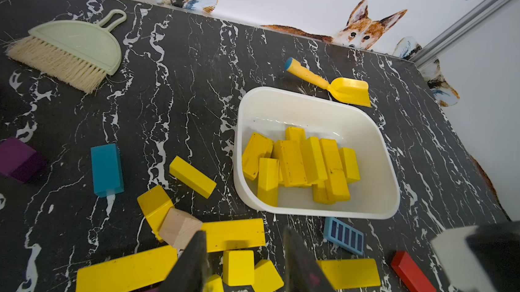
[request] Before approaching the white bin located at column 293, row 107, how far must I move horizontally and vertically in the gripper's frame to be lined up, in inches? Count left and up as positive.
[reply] -2.9, -1.5
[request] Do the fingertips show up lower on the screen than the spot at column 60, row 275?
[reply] no
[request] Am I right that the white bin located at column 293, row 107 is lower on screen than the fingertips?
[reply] no
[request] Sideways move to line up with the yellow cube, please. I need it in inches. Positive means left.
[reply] 0.4
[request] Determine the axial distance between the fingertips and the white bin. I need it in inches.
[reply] 9.6
